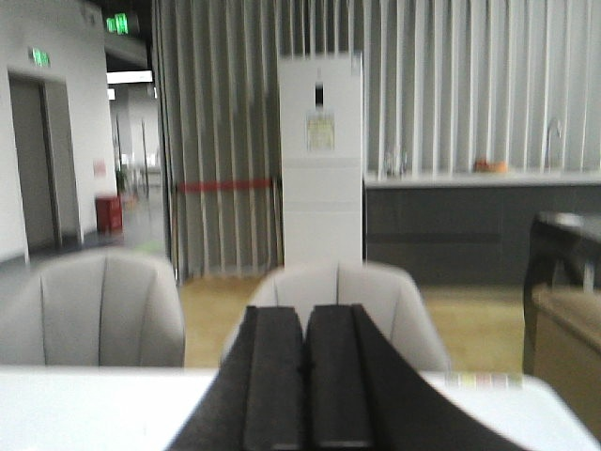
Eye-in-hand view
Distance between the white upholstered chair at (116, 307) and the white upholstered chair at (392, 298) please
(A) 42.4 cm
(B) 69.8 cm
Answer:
(B) 69.8 cm
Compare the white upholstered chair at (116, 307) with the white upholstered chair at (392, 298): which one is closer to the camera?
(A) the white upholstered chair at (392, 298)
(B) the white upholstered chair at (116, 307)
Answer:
(A) the white upholstered chair at (392, 298)
